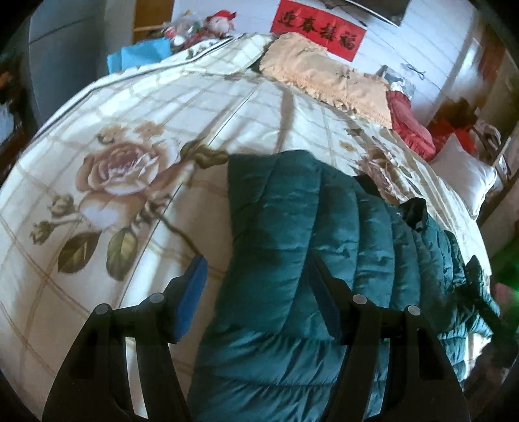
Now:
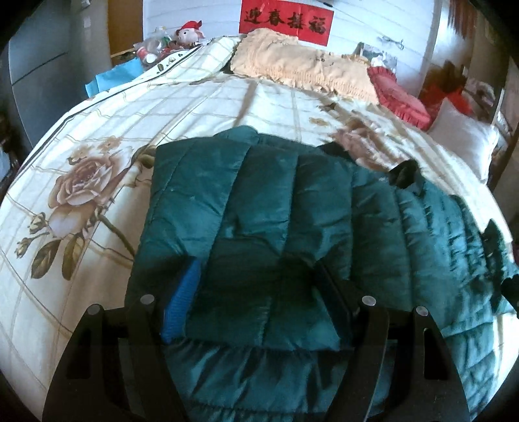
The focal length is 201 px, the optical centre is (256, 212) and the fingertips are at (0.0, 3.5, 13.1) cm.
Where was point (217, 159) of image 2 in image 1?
[298, 186]
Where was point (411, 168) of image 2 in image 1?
[420, 206]
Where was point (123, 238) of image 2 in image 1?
[189, 240]
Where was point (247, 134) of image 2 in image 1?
[310, 161]
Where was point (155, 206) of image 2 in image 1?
[250, 218]
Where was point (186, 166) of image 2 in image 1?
[275, 185]
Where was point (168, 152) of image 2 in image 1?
[249, 166]
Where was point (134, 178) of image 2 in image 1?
[190, 177]
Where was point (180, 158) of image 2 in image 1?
[267, 176]
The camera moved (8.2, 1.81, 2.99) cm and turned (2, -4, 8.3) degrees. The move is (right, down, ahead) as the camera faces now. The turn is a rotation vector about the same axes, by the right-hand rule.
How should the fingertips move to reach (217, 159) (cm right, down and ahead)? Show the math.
In image 1: (298, 186)
Lens distortion: small
Without the rotation = (298, 186) rotated by (-2, 4, -8.3) degrees = (309, 186)
Disparity in x = 309 − 217 = 92 px
Pixels from centre = 309 − 256 = 53 px
Depth = (focal length × move right − pixels from centre × move ahead) / disparity = (201 × 8.2 − 53 × 2.99) / 92 = (1648.2 − 158.47) / 92 = 1489.73 / 92 = 16.2 cm
Right of the camera ≈ -3.3 cm
Down from the camera ≈ -4.4 cm
Offset = (right, down, depth) − fingertips = (-3.3, -4.4, 16.2) − (0.0, 3.5, 13.1) = (-3.3, -7.9, 3.1) cm
Is that point where the fingertips would close? no
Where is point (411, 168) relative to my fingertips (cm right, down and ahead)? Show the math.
In image 1: (420, 206)
Lens distortion: too large to triangulate
Estimated depth ≈ 21.9 cm
Right of the camera ≈ 22.2 cm
Down from the camera ≈ -6.3 cm
Offset = (right, down, depth) − fingertips = (22.2, -6.3, 21.9) − (0.0, 3.5, 13.1) = (22.2, -9.8, 8.8) cm
Is that point where the fingertips would close? no
